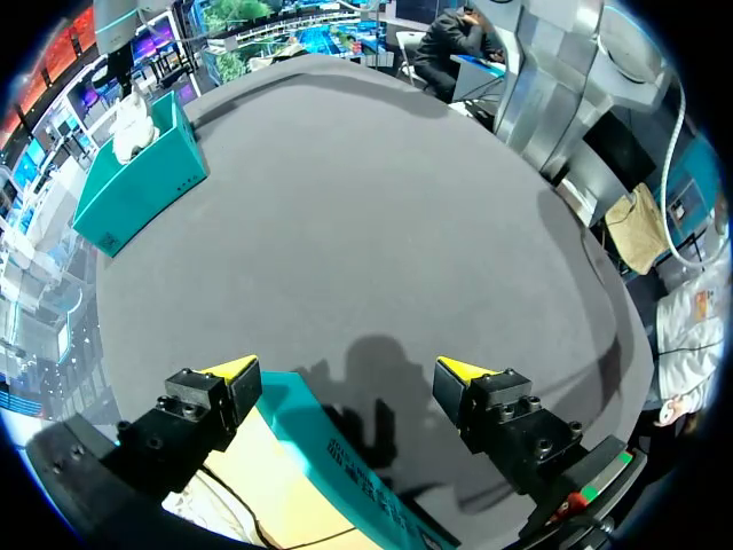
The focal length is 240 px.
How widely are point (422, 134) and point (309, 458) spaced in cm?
53.7

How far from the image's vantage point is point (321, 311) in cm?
29.1

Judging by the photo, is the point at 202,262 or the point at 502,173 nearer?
the point at 202,262

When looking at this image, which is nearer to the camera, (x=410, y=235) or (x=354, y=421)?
(x=354, y=421)

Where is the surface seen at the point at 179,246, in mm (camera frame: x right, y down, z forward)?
(-306, -47, 328)

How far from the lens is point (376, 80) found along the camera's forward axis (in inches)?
21.69

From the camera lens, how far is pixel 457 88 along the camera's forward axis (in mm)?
988

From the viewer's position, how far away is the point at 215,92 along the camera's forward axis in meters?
0.593

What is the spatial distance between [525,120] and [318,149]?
676 mm

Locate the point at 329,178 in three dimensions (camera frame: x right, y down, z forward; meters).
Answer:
(-0.049, -0.158, 0.376)

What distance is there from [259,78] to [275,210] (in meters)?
0.696

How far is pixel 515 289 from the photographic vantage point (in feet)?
0.986

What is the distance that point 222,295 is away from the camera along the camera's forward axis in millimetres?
297

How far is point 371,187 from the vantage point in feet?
1.209

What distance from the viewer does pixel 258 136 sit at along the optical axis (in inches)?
17.10

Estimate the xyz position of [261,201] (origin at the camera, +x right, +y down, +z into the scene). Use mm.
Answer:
(-158, -119, 359)

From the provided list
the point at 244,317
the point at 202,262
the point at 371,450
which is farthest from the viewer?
the point at 202,262

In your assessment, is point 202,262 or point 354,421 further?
point 202,262

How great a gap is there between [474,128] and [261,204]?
19.77 inches

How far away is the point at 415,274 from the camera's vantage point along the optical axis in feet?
1.017

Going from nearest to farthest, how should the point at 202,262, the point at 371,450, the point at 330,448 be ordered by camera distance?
the point at 330,448 → the point at 371,450 → the point at 202,262

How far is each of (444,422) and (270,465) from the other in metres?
0.216

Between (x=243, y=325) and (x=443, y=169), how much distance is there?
0.410 m
